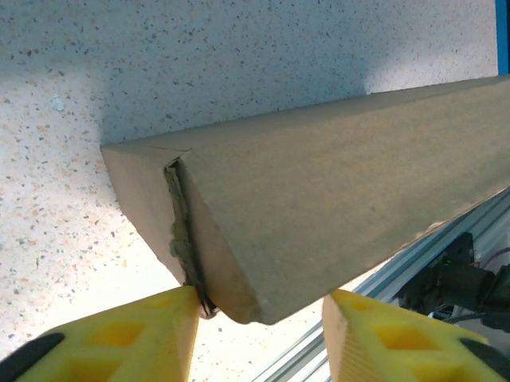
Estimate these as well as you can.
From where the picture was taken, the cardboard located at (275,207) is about 9 cm away.
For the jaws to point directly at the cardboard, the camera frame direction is up.
